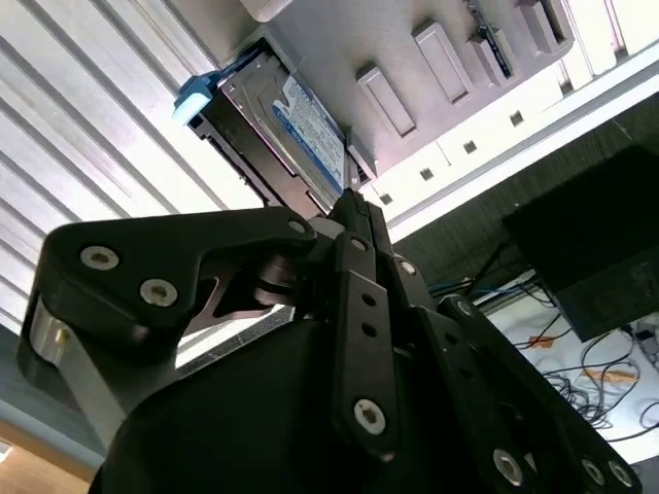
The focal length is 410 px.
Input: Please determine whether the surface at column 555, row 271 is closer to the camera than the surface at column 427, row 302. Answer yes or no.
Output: No
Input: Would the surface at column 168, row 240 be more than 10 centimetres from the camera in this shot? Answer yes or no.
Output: No
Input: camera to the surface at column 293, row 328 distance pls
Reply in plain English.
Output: Close to 8.5 centimetres.
